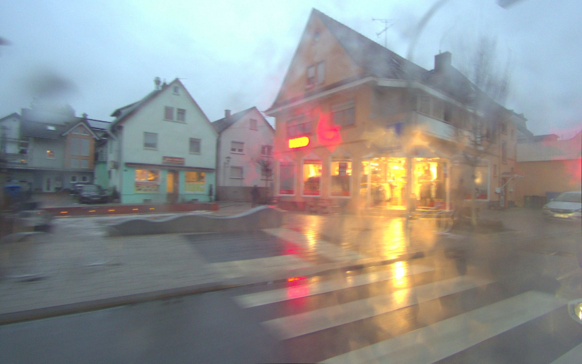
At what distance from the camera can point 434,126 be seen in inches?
628

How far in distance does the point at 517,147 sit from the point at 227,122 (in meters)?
26.1

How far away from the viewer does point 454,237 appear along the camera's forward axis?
28.8 feet

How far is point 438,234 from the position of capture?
360 inches

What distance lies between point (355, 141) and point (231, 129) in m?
17.4

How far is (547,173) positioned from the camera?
2313 centimetres

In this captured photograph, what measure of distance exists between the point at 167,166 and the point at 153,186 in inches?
83.2

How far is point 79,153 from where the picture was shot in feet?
125

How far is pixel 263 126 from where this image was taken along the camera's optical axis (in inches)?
1331

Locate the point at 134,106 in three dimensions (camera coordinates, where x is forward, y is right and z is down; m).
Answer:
(24.88, -13.26, -6.22)

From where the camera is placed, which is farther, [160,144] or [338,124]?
[160,144]

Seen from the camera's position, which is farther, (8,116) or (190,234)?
(8,116)

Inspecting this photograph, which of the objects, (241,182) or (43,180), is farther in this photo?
(43,180)

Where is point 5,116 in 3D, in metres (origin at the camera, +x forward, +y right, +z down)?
(55.63, -53.66, -12.13)

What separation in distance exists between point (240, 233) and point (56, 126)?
41.1 meters

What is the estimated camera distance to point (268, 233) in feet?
32.8

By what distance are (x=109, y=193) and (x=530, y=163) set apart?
3613 cm

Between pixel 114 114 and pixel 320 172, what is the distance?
2249 centimetres

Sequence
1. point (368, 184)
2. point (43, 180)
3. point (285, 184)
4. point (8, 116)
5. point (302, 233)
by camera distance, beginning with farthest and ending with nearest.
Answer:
1. point (8, 116)
2. point (43, 180)
3. point (285, 184)
4. point (368, 184)
5. point (302, 233)

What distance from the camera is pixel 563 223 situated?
13175 mm

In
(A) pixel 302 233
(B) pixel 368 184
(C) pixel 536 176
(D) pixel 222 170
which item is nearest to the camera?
(A) pixel 302 233

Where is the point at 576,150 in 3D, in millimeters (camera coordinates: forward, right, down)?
(21941, 20862, -2347)

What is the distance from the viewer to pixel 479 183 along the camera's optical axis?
18.5 m
